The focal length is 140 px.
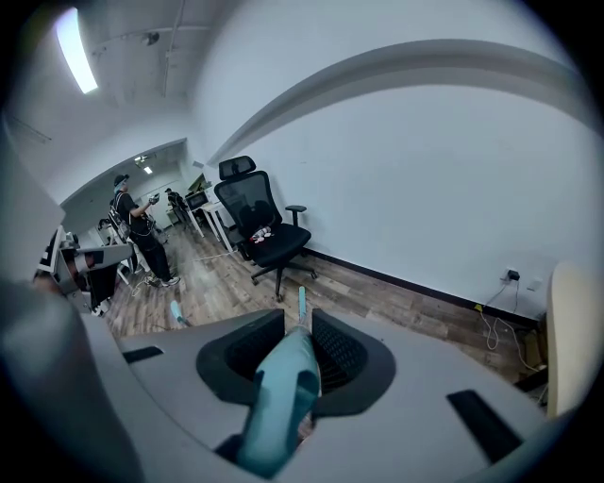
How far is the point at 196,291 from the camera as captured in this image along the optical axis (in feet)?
4.871

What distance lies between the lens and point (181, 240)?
136.24 inches

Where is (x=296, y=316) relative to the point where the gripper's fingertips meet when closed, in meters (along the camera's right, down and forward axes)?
(-0.023, 0.544, 0.921)

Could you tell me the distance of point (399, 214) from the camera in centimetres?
77.4

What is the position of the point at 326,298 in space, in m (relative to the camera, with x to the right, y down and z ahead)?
(0.209, 0.485, 1.113)

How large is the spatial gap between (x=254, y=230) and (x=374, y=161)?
111.1 cm

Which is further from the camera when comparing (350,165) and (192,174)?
(192,174)

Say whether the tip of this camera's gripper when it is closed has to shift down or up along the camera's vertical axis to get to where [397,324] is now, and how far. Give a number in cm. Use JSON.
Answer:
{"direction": "down", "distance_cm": 52.0}

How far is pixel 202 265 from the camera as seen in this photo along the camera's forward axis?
2.000 meters

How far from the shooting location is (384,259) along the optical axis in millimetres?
1018

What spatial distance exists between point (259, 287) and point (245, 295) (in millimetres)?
157

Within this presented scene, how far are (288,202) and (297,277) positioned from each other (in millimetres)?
784

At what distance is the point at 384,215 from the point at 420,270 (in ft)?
1.591

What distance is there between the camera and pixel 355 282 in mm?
1178

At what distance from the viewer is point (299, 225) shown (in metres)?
1.549

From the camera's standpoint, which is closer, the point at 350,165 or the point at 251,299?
the point at 350,165

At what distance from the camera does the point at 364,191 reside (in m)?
0.864

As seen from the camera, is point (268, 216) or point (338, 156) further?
point (268, 216)

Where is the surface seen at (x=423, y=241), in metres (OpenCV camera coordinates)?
(0.773, 0.014, 0.738)

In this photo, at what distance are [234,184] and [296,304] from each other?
119.7cm

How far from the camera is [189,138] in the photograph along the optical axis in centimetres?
195.0

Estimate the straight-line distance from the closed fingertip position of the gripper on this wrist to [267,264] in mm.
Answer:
946

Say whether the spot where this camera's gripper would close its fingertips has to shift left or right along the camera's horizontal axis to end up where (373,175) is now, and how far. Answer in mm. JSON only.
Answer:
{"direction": "right", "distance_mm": 447}

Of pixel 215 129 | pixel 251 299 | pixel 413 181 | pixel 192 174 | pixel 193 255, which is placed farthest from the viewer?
pixel 192 174

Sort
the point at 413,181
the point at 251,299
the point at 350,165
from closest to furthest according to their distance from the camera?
the point at 413,181
the point at 350,165
the point at 251,299

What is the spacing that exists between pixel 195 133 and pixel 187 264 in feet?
8.193

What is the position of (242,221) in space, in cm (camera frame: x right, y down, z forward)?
(-53.1, -16.8, 123.3)
